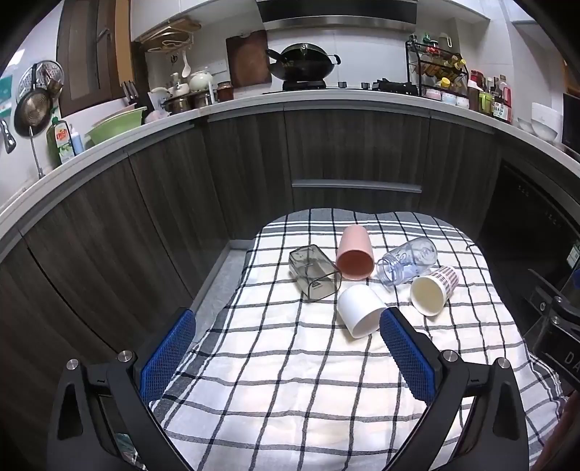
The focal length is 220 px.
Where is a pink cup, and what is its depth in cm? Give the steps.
Location: (353, 254)
Edge pixels: (336, 252), (372, 252)
Apparent span = 372 - 336 = 36 px
Real span ~ 6.5 cm
Depth = focal length * real span / apparent span = 220 * 6.5 / 36 = 39.7 cm
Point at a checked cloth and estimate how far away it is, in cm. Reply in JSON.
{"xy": [290, 380], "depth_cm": 26.8}
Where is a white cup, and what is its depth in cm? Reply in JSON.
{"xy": [359, 310], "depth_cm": 28.9}
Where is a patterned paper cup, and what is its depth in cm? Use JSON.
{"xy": [433, 290], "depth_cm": 29.9}
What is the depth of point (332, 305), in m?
0.368
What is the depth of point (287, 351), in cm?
30.7
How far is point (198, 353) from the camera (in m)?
0.299
